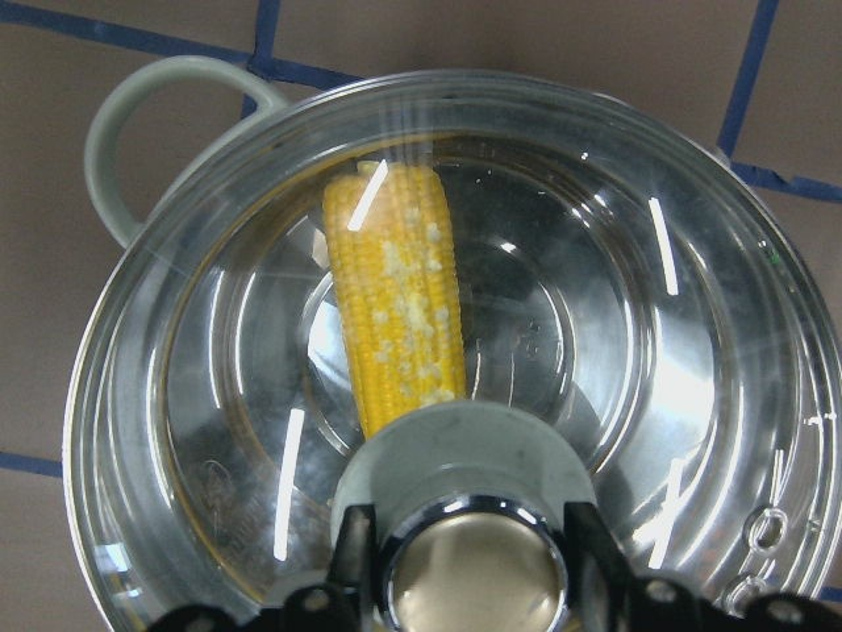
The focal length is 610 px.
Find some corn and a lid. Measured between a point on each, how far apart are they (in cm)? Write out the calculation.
Corn: at (387, 216), depth: about 22.6 cm
Lid: at (638, 308), depth: about 26.6 cm
Gap across the image: about 11.2 cm
Depth gap = 26.6 - 22.6 = 4.0 cm
Distance = sqrt(gap across the image^2 + depth gap^2) = sqrt(11.2^2 + 4.0^2) = 11.9 cm
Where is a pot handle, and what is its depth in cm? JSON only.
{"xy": [121, 104], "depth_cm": 18.9}
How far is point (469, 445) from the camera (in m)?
0.16
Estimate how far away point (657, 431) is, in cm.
26.6
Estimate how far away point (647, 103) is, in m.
0.31
